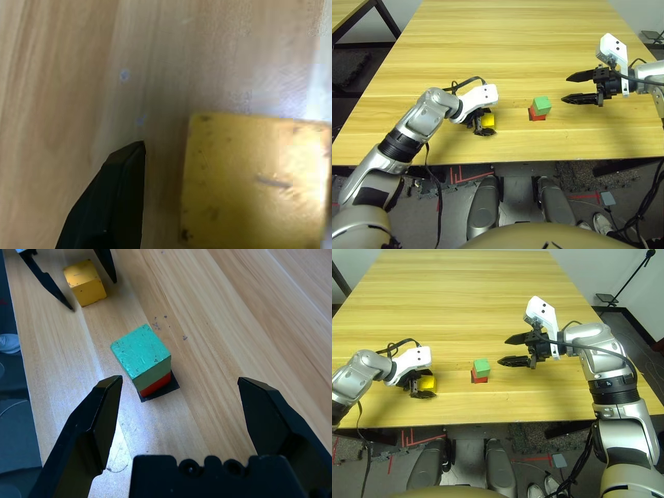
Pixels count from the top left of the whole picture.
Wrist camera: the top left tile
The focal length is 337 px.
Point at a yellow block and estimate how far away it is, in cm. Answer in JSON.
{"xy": [256, 185], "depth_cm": 10.5}
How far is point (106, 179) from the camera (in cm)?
9.5
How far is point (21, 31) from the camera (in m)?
0.149
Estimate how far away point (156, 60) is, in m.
0.143
